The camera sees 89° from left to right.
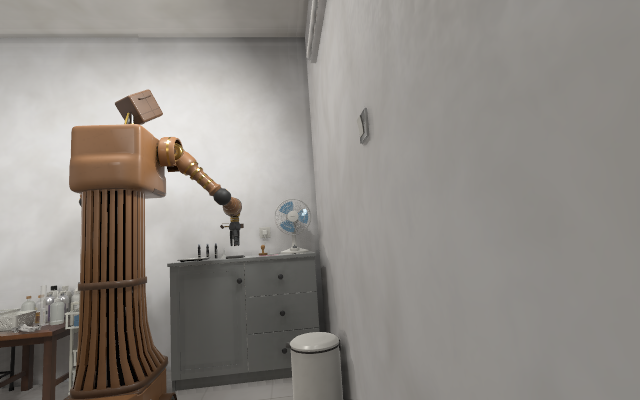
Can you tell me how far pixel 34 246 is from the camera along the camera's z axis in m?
2.404

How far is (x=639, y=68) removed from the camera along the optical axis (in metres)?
0.238

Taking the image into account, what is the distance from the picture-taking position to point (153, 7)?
2.368 meters

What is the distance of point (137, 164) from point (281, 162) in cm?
123.1

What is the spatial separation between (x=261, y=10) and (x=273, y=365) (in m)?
2.505

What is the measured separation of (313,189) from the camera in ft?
8.758

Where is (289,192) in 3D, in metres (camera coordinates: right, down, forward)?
(-0.245, -0.060, 2.646)

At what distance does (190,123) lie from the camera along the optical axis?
2.637 m

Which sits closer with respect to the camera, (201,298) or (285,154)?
(201,298)

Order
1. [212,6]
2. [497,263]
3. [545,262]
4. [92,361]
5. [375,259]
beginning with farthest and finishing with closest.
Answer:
[212,6] → [92,361] → [375,259] → [497,263] → [545,262]

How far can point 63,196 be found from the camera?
246.9 centimetres

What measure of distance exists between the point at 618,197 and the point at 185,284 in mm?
2206

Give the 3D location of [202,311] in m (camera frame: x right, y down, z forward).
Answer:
(-0.745, 0.707, 2.087)

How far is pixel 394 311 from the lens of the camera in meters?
0.826

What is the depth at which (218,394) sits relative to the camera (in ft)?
6.373

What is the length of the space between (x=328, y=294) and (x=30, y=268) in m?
2.165

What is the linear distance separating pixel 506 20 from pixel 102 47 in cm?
316.9

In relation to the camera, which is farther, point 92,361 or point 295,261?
point 295,261

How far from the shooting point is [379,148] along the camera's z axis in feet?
2.871

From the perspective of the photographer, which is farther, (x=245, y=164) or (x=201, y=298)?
(x=245, y=164)

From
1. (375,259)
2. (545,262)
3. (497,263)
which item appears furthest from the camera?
(375,259)

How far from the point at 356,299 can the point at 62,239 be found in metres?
2.344

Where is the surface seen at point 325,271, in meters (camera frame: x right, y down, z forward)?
(0.038, 0.496, 2.282)
